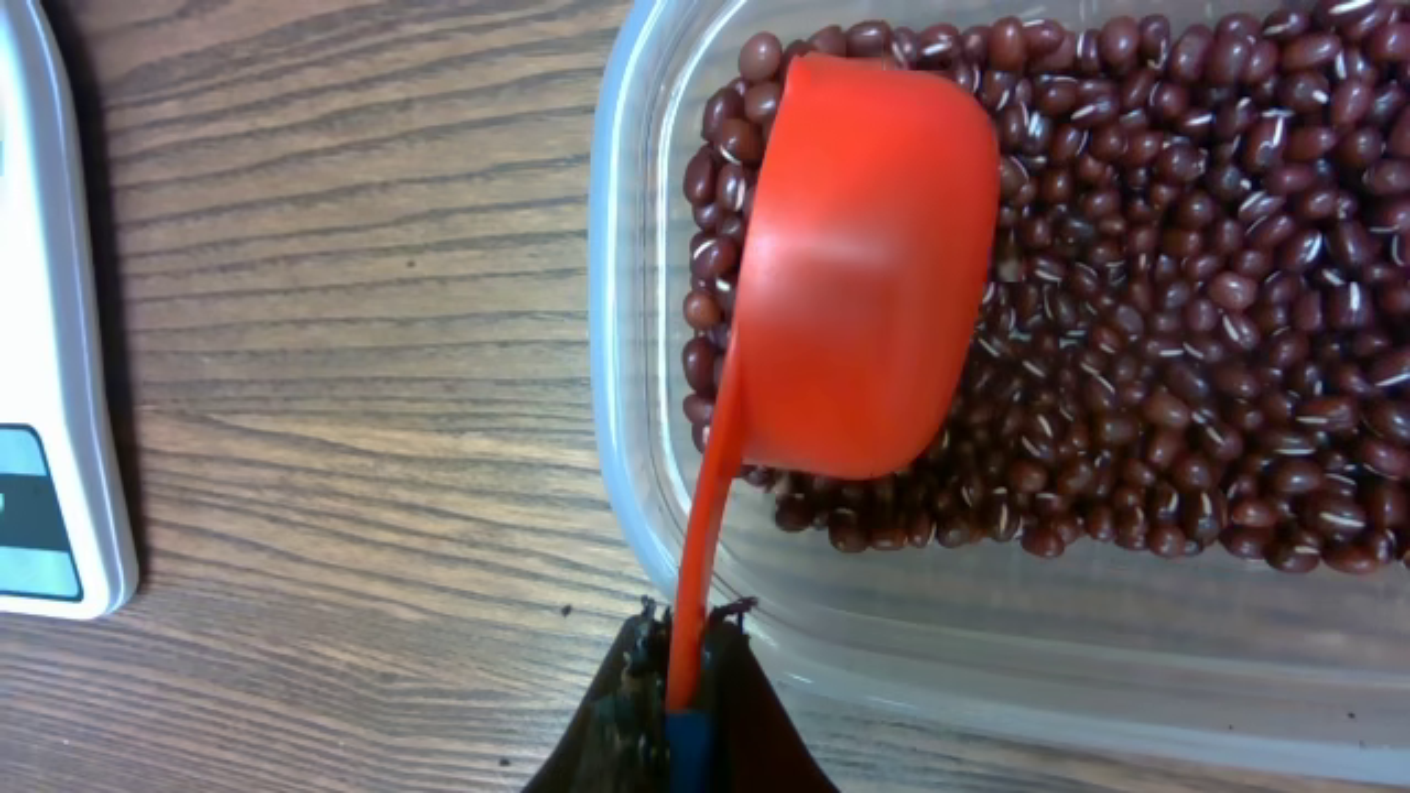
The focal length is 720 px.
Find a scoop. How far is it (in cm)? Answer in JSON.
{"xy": [873, 216], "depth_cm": 9.0}
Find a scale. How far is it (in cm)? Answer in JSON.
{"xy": [67, 536], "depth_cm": 20.7}
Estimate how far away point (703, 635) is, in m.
0.080
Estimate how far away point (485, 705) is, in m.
0.201
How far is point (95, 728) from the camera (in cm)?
23.8
